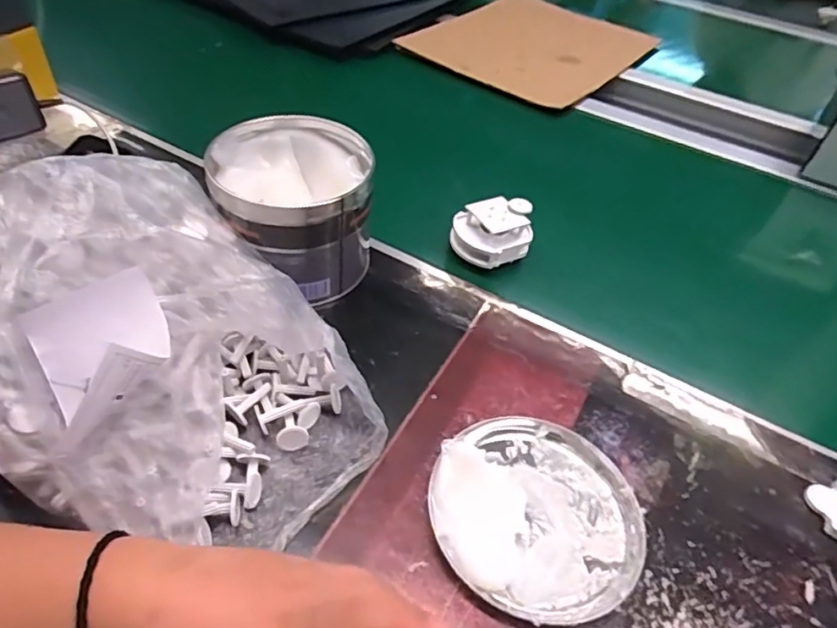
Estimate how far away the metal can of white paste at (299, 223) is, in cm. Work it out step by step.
Edge pixels: (313, 116), (313, 307)
Actual span ≈ 15.9 cm
Span in the image = 307 - 116 = 191 px
Focal length ≈ 580 px
Depth = focal length * actual span / span in the image = 580 * 15.9 / 191 = 48.3 cm
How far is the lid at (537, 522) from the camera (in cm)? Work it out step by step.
Edge pixels: (428, 518), (644, 519)
Actual span ≈ 13.4 cm
Span in the image = sqrt((644 - 428)^2 + (519 - 518)^2) = 216 px
Depth = focal length * actual span / span in the image = 580 * 13.4 / 216 = 36.0 cm
